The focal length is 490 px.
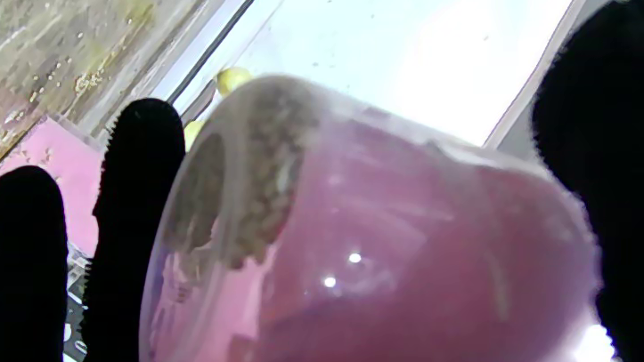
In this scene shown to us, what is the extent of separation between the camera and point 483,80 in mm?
619

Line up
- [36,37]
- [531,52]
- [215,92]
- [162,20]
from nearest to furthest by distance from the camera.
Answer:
1. [36,37]
2. [162,20]
3. [215,92]
4. [531,52]

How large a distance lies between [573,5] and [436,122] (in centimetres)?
25.3

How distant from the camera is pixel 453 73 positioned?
0.609m

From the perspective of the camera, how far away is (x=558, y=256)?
0.275 ft

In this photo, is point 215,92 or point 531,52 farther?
point 531,52

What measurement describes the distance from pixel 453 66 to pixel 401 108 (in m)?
0.086

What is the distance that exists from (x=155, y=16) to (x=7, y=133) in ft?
0.484

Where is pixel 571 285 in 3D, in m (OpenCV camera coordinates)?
(0.039, 0.017, 0.083)

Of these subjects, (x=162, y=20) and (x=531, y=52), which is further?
(x=531, y=52)

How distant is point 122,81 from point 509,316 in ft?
1.164

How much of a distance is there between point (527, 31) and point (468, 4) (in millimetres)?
82

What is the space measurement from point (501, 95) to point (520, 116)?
0.109 feet

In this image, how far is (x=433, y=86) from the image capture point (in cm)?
59.9

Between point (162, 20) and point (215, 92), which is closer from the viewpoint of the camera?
point (162, 20)

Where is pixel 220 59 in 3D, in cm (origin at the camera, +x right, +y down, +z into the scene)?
(-11.7, -13.9, 55.4)

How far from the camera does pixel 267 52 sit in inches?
21.83

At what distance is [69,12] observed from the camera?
0.202 meters

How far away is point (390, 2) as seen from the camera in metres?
0.603

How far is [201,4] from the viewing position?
0.457m

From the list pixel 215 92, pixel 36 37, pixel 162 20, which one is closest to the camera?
pixel 36 37

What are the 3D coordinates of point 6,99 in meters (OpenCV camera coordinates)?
(-0.136, -0.036, 0.195)

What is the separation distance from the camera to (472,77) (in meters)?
0.615
